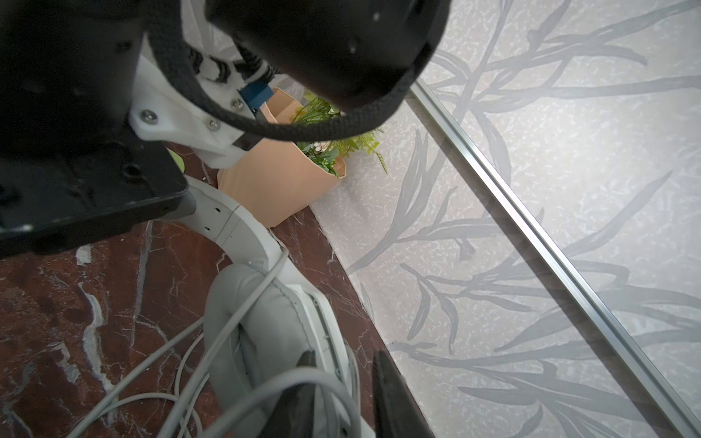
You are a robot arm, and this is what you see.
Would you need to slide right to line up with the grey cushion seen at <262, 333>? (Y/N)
N
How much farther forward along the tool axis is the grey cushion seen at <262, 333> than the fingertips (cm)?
2
